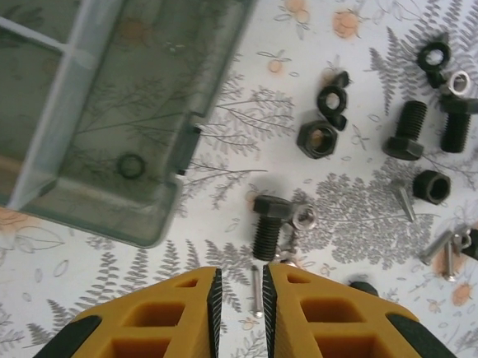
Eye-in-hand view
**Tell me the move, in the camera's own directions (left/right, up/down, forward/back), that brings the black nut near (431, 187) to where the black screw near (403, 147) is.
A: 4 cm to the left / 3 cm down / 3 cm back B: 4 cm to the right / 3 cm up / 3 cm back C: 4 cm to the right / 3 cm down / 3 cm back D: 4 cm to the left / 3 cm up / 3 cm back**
D: 4 cm to the left / 3 cm up / 3 cm back

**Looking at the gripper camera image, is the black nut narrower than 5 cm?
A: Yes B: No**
A: Yes

